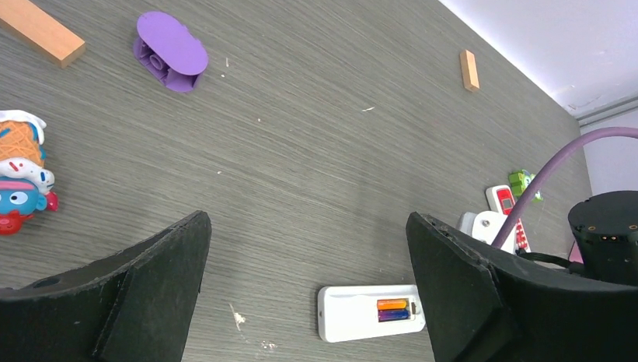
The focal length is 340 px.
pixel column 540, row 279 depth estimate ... 75 mm
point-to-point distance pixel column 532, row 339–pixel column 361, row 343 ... 301 mm
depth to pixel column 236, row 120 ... 331 mm
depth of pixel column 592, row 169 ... 816 mm
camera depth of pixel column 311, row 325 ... 313 mm
